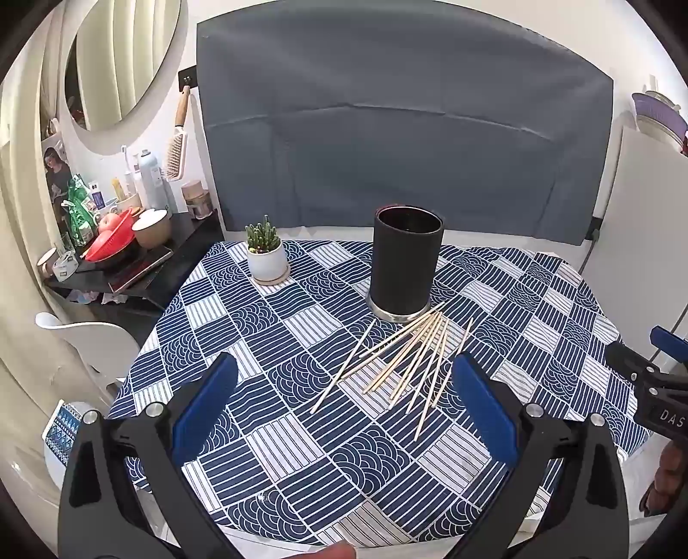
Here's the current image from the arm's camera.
Measured in 3D, the distance from the spot at <377, 249> to the spot at <418, 393> is 21.7 centimeters.
The estimated depth of the spot at <295, 478> from the camera is 23.9 centimeters.
Given the spot at <418, 393> and the spot at <390, 59>, the farther one from the lens is the spot at <390, 59>.
From the viewpoint of this photo, the spot at <377, 249> is 39.5 centimeters away.
Of the spot at <397, 379> and the spot at <195, 208>, the one in front from the camera's view is the spot at <397, 379>.
The z-distance from the camera to the spot at <486, 151> is 53.0 centimeters.
Between the spot at <397, 379> and the spot at <390, 59>, the distance is 62.7 centimeters.
